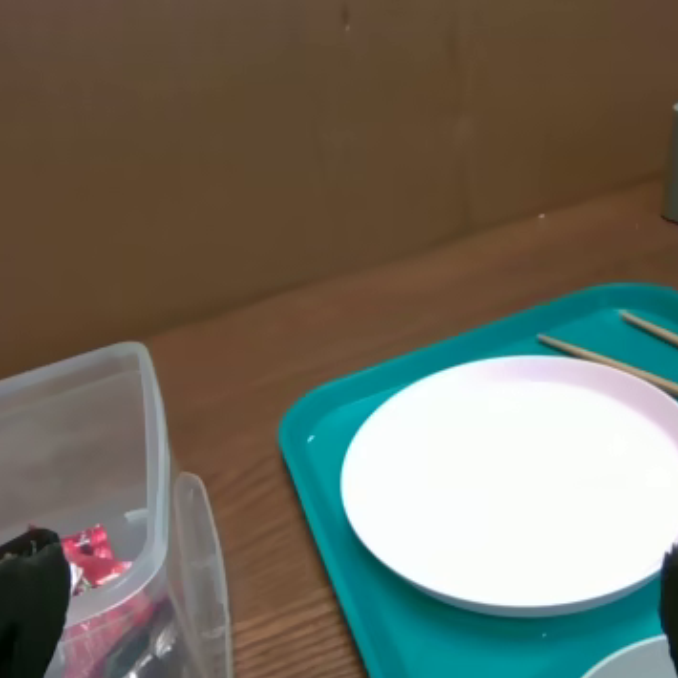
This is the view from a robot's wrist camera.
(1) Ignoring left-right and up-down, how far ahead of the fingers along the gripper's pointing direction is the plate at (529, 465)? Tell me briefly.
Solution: Close to 8.1 inches.
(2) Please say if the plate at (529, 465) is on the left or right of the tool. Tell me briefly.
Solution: From what I can see, right.
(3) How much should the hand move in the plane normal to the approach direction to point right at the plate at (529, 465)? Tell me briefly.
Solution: Shift 3.5 inches to the right and 5.4 inches down.
